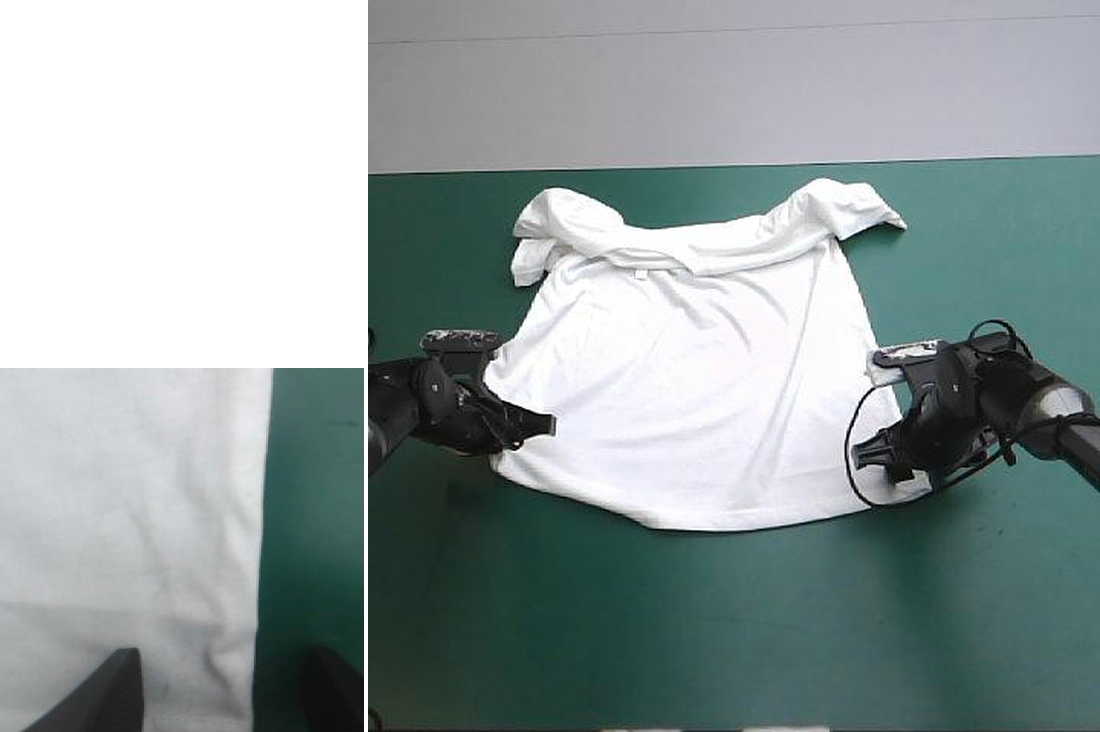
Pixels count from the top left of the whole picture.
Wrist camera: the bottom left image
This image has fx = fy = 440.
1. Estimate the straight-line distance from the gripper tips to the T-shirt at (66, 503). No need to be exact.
approx 6 centimeters
